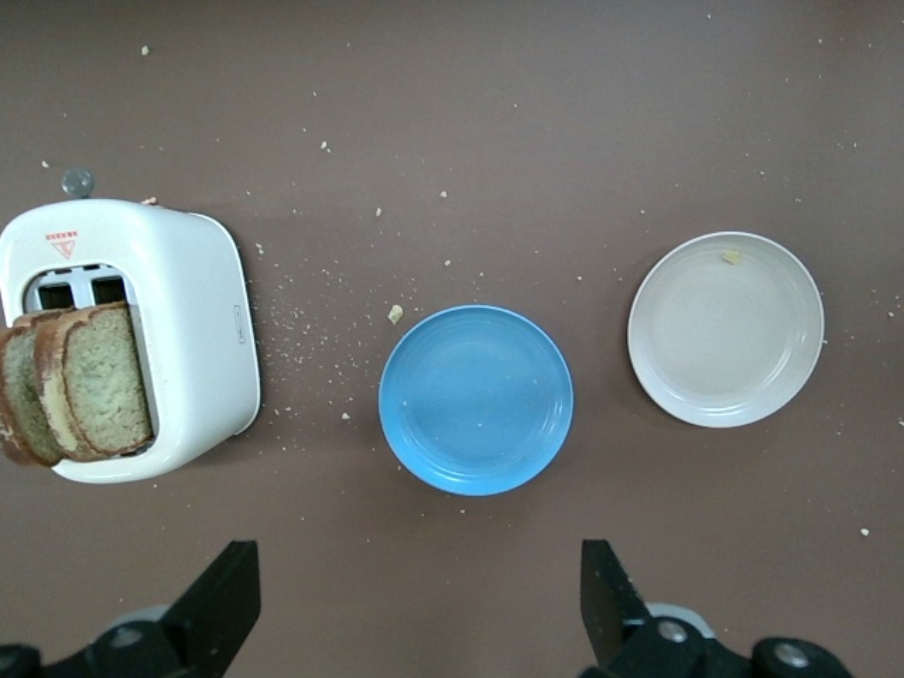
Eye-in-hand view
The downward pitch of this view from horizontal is 84°.
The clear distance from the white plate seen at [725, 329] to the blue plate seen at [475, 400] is 64 millimeters.
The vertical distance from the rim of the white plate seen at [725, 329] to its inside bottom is 10 millimeters.
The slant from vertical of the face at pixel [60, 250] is 87°.
